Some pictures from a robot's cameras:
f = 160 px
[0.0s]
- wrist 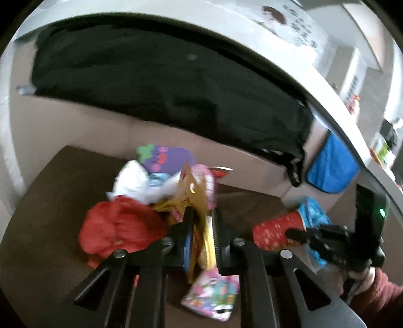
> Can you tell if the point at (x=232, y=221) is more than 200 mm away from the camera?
yes
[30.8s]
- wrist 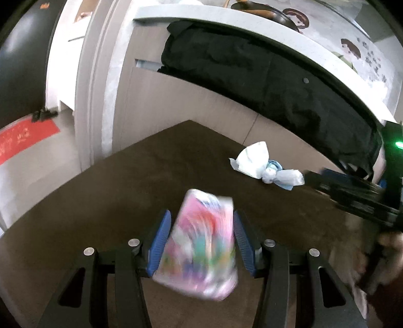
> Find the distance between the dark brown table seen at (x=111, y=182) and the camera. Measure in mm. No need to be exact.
170 mm
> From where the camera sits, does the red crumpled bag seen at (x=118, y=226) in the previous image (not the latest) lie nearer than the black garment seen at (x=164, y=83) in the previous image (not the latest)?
yes
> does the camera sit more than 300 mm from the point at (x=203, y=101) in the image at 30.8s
yes
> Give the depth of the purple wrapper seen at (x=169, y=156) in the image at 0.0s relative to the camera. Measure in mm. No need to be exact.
279 mm
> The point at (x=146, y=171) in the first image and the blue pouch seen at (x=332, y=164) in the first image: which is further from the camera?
the blue pouch seen at (x=332, y=164) in the first image
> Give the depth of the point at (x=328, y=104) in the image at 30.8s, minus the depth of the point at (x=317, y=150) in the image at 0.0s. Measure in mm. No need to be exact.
-76 mm
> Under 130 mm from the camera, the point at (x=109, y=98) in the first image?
no
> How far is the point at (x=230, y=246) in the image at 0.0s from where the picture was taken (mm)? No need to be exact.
75 mm
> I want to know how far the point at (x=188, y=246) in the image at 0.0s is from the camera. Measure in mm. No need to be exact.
75 mm
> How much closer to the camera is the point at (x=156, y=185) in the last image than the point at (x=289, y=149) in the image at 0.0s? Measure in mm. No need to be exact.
117 mm
